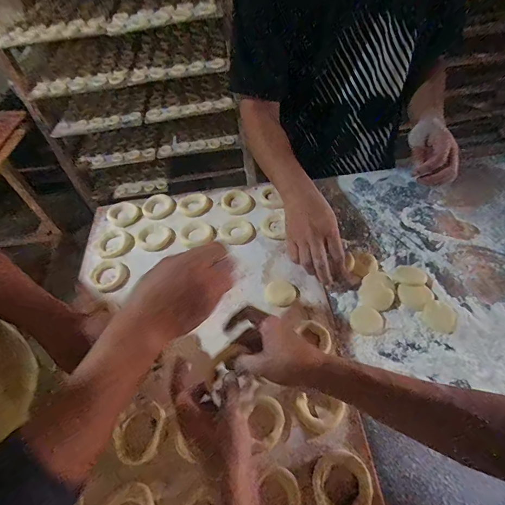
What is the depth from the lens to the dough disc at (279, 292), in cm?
53.0
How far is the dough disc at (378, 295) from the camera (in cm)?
51.5
